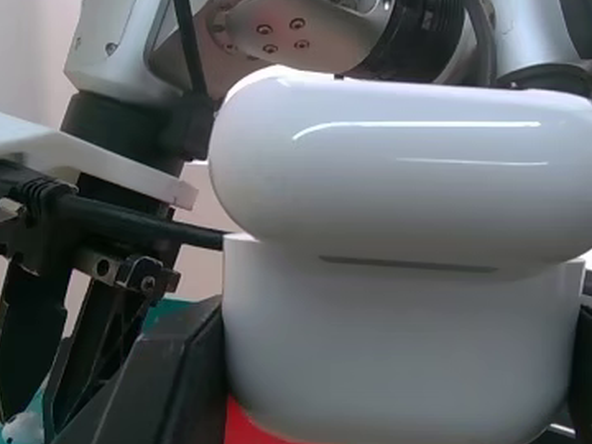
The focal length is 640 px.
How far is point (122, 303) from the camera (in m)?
0.219
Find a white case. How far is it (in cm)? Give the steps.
Position in the image: (405, 282)
Opposite edges: (226, 250), (582, 281)
Size in pixels = √((582 - 226)² + (281 - 250)²) = 357 px
Real size ≈ 4.8 cm
Distance from the camera = focal length · real size / size in pixels = 640 · 4.8 / 357 = 8.6 cm
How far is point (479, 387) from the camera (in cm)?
8.7
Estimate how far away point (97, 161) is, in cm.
20.7
